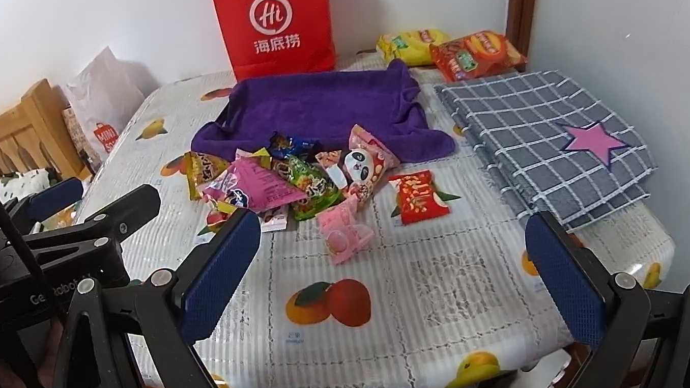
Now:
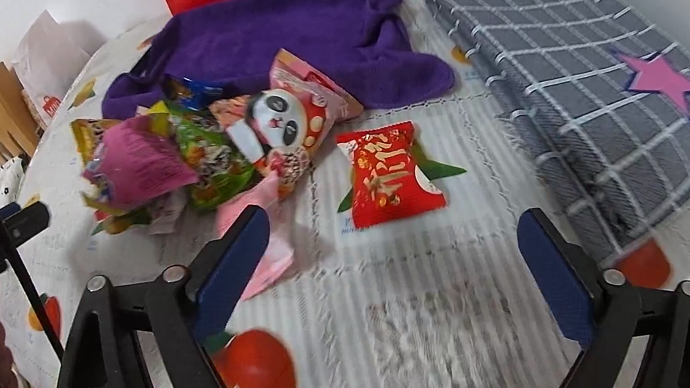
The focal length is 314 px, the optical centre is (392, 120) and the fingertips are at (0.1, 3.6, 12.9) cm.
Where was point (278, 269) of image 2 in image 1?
[361, 244]
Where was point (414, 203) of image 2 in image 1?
[433, 212]
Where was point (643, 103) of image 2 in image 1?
[572, 157]
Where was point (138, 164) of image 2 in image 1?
[266, 185]
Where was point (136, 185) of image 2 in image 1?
[265, 198]
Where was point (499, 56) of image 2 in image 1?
[482, 132]
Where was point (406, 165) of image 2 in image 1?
[429, 192]
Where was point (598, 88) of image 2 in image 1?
[542, 150]
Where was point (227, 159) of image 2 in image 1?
[324, 187]
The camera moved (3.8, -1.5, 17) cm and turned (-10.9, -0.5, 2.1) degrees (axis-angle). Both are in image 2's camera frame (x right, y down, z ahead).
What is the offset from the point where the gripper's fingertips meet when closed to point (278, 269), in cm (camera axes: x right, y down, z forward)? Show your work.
Same point in image 1: (361, 244)
Lens distortion: too large to triangulate
Depth by eye ≈ 14.7 cm
Right of the camera ≈ -6.1 cm
Down from the camera ≈ 8.0 cm
Offset = (right, down, depth) − fingertips = (-6.1, 8.0, 14.7) − (0.1, 3.6, 12.9) = (-6.2, 4.4, 1.8) cm
Is that point where the fingertips would close? no
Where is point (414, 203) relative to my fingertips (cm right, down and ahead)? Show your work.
Same point in image 1: (433, 212)
Lens distortion: small
Without the rotation = (433, 212) rotated by (10.9, 0.5, -2.1) degrees = (436, 148)
Shift in y = 148 − 203 = -55 px
Pixels from centre = 148 − 120 = 28 px
Depth = (focal length × move down − pixels from centre × move ahead) / shift = (314 × (-1.5) − 28 × 17) / (-55) = (-471 − 476) / (-55) = -947 / (-55) = 17.2 cm
Right of the camera ≈ 1.2 cm
Down from the camera ≈ 4.7 cm
Offset = (right, down, depth) − fingertips = (1.2, 4.7, 17.2) − (0.1, 3.6, 12.9) = (1.1, 1.1, 4.3) cm
Is that point where the fingertips would close? no
